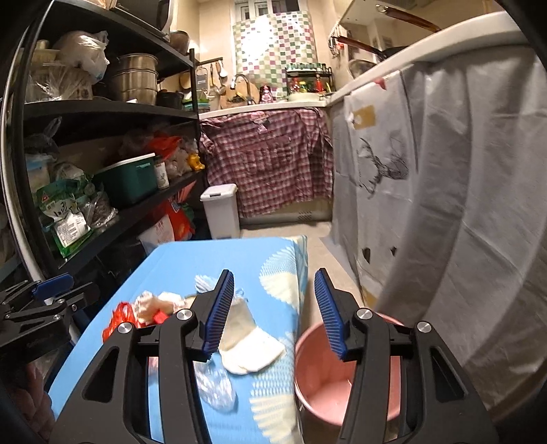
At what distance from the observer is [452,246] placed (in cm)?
28.4

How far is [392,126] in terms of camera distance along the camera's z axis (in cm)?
41.3

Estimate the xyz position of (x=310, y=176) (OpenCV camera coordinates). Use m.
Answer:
(0.231, -0.300, 1.287)

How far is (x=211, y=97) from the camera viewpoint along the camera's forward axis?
1.60 m

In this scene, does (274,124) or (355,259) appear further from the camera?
(274,124)

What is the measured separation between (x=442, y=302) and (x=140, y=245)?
3.098 ft

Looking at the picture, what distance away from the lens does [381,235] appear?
573 millimetres

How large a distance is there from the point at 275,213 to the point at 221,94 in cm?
120.1

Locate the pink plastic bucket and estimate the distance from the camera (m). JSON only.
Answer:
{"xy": [325, 393], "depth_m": 0.430}

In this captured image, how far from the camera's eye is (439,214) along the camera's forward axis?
30.0cm

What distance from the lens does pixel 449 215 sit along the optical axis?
0.921 feet

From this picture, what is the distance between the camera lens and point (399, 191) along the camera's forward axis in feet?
1.51

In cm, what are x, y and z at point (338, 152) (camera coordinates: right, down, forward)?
(34.7, -37.8, 103.3)

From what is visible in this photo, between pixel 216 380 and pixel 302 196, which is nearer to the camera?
pixel 216 380

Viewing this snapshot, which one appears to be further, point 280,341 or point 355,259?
point 355,259

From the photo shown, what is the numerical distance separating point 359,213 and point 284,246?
11.70 inches

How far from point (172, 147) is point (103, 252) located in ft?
2.04

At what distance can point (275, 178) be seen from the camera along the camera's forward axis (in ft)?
4.36
